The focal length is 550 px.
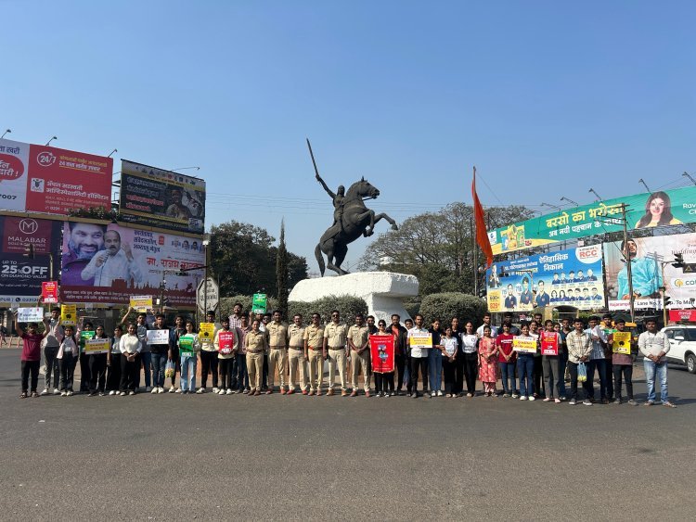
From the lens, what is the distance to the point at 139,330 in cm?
1134

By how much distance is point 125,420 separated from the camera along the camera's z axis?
8242 mm

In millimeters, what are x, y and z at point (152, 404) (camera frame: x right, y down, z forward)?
(-3445, 2536, 9672)

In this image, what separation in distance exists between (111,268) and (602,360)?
4021 centimetres

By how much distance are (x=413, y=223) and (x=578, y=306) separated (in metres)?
17.4

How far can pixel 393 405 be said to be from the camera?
961 cm

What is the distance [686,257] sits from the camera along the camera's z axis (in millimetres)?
35000

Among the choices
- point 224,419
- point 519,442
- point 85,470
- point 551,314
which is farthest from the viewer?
point 551,314

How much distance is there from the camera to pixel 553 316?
20.1m

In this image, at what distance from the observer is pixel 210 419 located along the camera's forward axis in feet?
27.1

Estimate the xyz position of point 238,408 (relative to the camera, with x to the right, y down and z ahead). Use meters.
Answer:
(-1.85, 2.49, 9.24)

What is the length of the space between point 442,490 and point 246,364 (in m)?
6.91

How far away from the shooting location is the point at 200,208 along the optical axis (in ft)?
165

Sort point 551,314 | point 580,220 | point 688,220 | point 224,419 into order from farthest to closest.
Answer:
point 580,220
point 688,220
point 551,314
point 224,419

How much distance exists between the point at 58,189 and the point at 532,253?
3948 cm

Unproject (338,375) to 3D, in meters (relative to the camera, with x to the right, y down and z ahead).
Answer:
(-0.25, 2.93, 13.98)

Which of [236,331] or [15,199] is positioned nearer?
[236,331]

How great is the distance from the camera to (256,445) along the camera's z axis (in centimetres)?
657

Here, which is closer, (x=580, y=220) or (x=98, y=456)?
(x=98, y=456)

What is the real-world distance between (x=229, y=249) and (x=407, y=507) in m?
50.0

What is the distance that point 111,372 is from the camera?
11188 millimetres

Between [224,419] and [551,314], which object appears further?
[551,314]

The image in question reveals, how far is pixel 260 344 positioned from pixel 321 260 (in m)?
8.06
